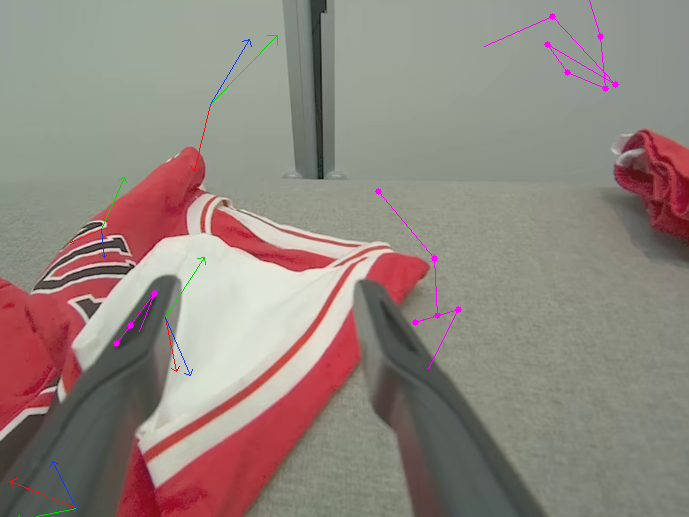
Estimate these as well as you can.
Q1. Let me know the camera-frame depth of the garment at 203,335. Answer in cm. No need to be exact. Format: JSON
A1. {"result_cm": 20}

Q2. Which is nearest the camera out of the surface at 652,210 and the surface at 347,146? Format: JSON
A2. {"result": "surface at 652,210"}

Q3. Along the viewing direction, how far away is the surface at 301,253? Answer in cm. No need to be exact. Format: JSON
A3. {"result_cm": 27}

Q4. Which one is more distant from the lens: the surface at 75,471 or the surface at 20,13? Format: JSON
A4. {"result": "surface at 20,13"}

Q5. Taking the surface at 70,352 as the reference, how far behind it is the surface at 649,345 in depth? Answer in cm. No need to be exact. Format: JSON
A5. {"result_cm": 9}

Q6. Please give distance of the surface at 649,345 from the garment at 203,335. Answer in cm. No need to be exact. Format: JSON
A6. {"result_cm": 21}

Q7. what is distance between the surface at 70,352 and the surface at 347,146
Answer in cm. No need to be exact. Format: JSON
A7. {"result_cm": 58}

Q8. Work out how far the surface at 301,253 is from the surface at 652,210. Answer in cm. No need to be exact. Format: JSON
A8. {"result_cm": 23}

